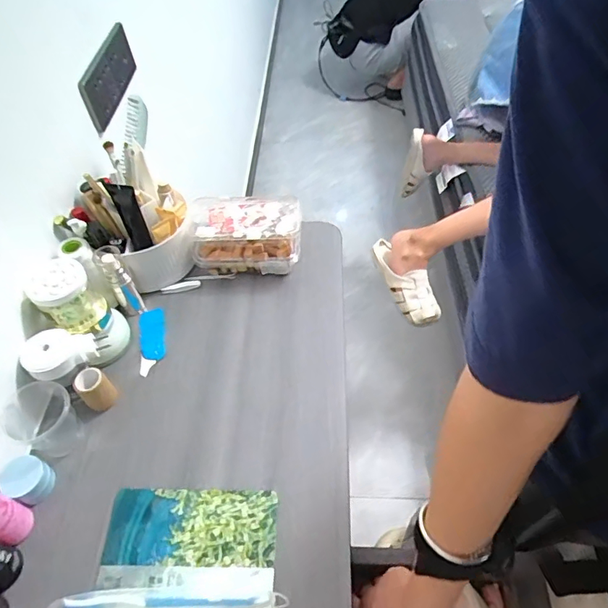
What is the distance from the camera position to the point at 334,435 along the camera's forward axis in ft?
1.719

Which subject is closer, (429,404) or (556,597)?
(556,597)

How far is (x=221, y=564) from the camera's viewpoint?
44.6cm

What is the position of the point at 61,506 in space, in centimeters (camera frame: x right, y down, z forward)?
(-25.6, 21.4, 49.6)

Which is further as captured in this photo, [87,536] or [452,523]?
[87,536]

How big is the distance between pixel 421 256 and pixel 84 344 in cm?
71.3

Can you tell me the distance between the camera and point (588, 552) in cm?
45.5

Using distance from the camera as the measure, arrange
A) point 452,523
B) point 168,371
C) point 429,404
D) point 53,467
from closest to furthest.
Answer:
point 452,523 → point 53,467 → point 168,371 → point 429,404

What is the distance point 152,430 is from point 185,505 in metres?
0.102

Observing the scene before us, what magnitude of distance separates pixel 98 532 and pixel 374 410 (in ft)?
3.228

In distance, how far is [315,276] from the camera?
67.7 cm

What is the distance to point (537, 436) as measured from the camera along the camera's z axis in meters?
0.313

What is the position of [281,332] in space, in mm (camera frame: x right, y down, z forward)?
(-30, 38, 628)

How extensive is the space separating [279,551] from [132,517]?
0.154m

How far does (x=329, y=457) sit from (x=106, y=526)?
237 mm

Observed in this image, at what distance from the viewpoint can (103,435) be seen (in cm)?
53.8

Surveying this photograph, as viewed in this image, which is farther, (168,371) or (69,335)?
(168,371)

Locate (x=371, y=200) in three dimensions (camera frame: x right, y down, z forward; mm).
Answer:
(289, -443, 1998)

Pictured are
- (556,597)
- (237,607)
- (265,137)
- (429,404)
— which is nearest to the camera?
(237,607)

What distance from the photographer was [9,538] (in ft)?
1.477

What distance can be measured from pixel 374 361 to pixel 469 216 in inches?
24.08

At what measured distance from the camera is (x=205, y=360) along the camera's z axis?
60.1cm

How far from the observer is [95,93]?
0.681 metres
